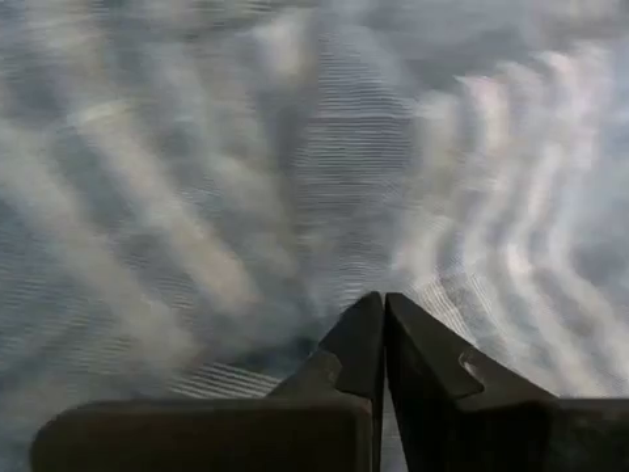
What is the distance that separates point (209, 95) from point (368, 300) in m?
0.062

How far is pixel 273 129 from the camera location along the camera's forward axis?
0.358 feet

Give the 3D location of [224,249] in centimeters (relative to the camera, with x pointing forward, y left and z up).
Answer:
(10.4, 2.1, -0.3)

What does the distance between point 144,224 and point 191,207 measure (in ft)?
0.036

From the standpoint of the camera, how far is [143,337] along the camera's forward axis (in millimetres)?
96

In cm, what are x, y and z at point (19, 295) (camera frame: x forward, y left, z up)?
(8.7, 5.8, -1.2)

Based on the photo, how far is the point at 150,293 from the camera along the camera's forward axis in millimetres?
97

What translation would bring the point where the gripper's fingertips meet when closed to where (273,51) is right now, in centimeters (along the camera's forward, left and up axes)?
(0.0, 2.8, 6.7)

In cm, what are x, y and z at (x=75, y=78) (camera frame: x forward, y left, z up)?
(9.1, 4.9, 3.3)

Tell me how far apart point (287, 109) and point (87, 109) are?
0.148ft

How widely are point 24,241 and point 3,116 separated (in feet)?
0.081

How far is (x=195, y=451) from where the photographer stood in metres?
0.037

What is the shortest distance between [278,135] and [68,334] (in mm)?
65

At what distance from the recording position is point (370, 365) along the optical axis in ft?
0.222

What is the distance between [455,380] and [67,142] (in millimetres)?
87

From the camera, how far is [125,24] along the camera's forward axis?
0.094m

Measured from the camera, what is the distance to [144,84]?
96mm

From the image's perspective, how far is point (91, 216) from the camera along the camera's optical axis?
9.2 cm

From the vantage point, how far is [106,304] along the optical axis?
0.305 feet

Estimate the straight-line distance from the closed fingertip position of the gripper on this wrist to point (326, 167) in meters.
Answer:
0.041
